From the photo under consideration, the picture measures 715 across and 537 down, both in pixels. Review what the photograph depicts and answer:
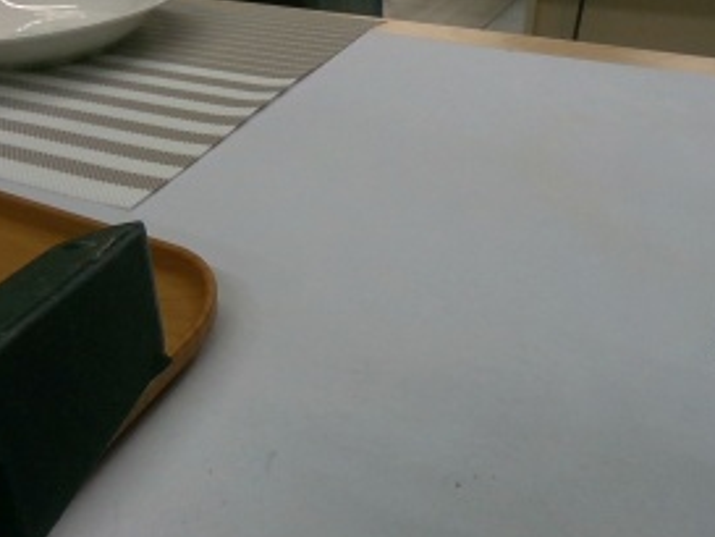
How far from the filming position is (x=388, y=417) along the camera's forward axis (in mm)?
164

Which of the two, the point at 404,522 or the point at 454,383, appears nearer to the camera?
the point at 404,522

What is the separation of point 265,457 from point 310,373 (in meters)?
0.030

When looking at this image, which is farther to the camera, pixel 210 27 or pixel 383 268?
pixel 210 27

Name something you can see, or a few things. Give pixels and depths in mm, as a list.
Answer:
- plate (14,3): 465 mm

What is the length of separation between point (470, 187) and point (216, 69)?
0.214 meters

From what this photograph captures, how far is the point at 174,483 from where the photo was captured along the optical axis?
0.502 ft

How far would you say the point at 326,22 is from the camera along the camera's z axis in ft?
1.503

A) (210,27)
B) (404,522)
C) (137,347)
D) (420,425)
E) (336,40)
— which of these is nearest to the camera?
(137,347)

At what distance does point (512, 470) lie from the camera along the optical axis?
14.8 cm

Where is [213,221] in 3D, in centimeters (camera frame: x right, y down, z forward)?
(-6.0, -2.0, 24.5)

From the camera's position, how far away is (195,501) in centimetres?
14.9

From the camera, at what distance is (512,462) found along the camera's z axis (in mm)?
150

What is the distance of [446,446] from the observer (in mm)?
155

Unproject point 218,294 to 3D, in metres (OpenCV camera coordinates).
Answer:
(-0.049, 0.009, 0.210)

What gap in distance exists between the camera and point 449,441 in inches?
6.16

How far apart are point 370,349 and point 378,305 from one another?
2.1 cm

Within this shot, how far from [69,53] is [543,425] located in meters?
0.376
